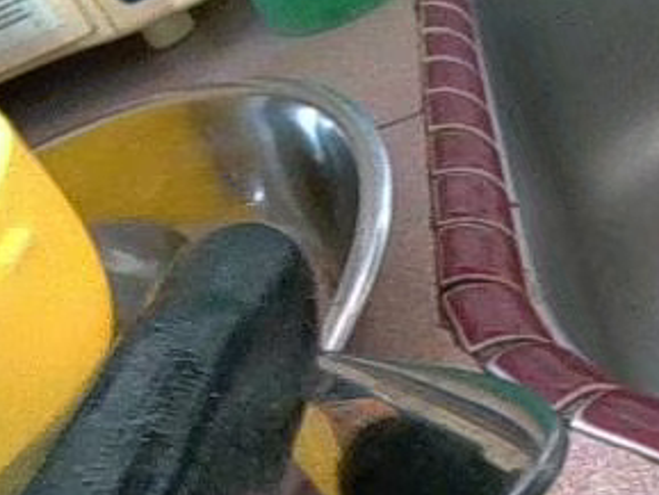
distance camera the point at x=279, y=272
0.089 m.
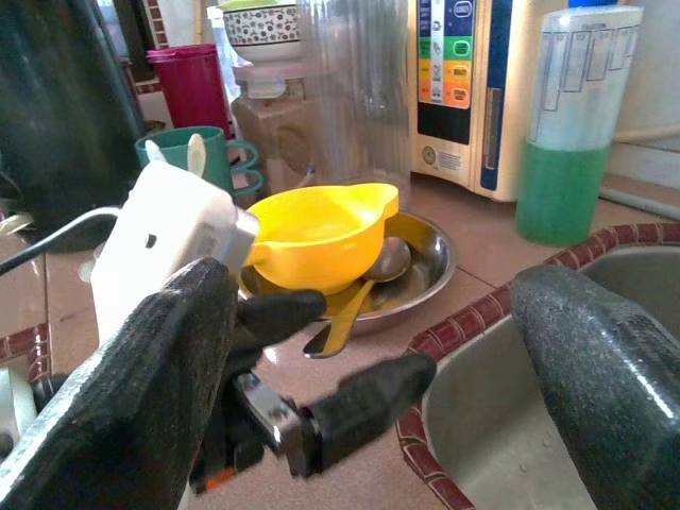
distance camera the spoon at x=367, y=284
0.289 m.
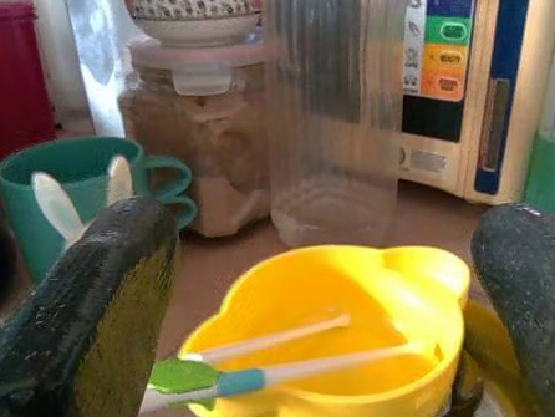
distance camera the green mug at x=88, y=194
0.267 m.
